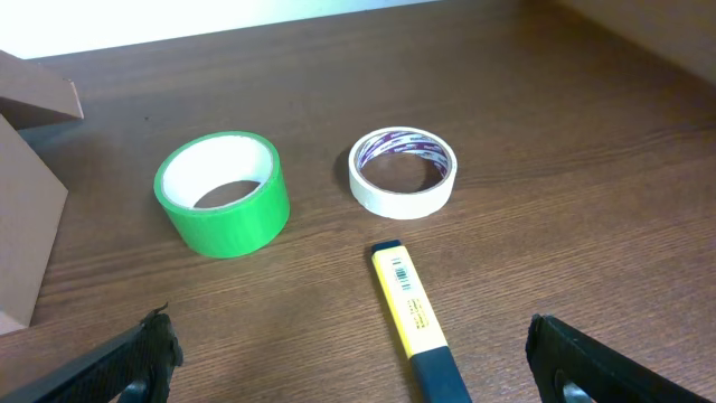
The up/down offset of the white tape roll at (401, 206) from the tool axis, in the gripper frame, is 5.0 cm down.
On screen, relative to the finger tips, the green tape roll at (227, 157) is higher.
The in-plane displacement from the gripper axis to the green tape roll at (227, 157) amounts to 10.6 cm left and 2.1 cm down.
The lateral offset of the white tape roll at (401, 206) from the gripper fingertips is 3.5 cm right.
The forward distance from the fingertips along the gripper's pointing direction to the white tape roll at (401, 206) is 18.3 cm.
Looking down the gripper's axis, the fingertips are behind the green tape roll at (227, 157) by 21.5 cm.
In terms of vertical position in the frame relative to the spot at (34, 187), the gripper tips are further down.
